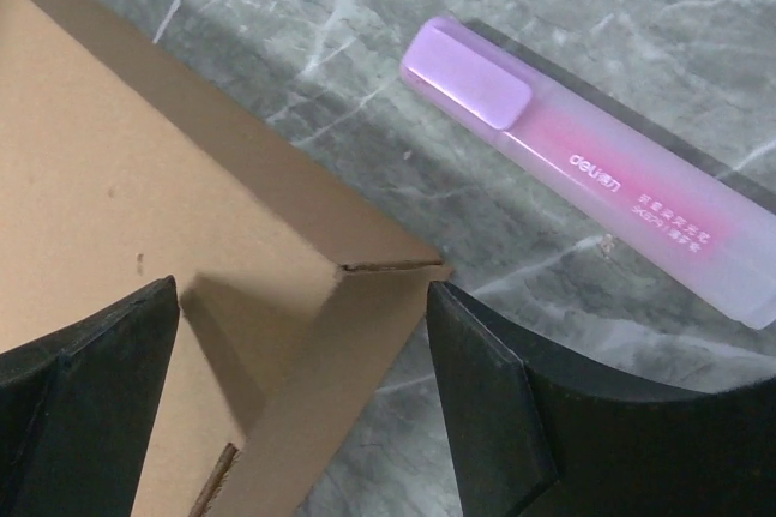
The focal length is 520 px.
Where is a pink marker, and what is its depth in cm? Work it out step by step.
Position in the image: (741, 258)
Opposite edges: (585, 212), (635, 130)
Apparent size = sqrt((635 - 585)^2 + (212 - 130)^2) = 96 px
Actual size ≈ 2.3 cm
Depth = focal length * actual size / apparent size = 520 * 2.3 / 96 = 12.5 cm
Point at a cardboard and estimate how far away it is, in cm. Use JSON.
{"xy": [113, 181], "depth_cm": 17.9}
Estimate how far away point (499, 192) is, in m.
0.16
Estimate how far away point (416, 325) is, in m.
0.18
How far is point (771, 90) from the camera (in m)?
0.12
